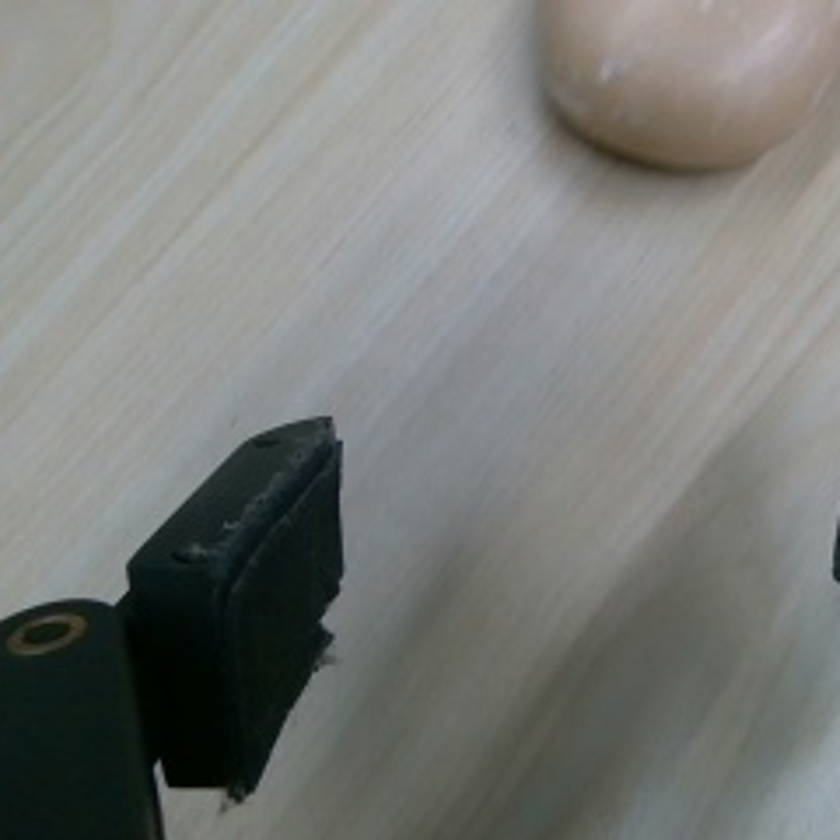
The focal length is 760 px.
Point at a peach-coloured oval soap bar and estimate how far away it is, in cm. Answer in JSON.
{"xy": [687, 78], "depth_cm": 12.3}
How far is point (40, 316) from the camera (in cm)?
14.3
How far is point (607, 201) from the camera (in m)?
0.145
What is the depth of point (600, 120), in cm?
13.0
